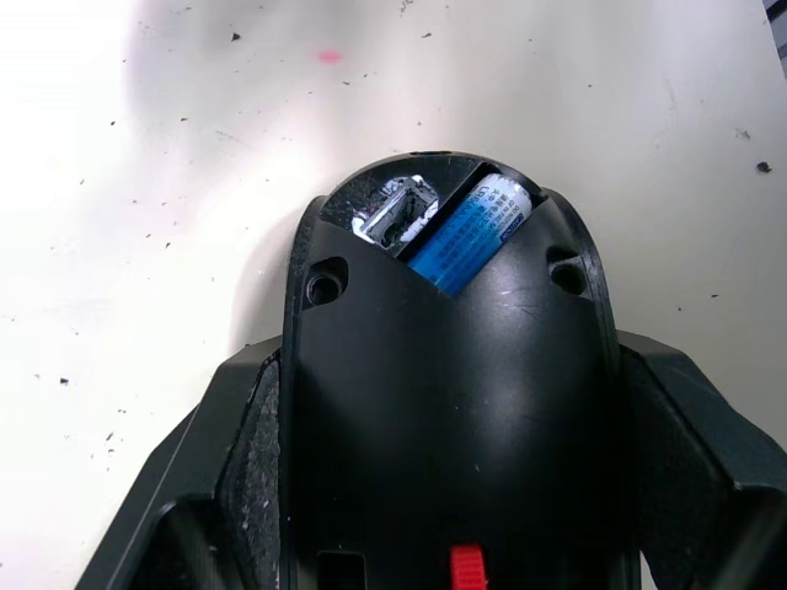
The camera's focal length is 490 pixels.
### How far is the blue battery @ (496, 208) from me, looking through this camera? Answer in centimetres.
Around 8.8 centimetres.

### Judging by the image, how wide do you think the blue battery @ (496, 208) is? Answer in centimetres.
Approximately 1.0 centimetres.

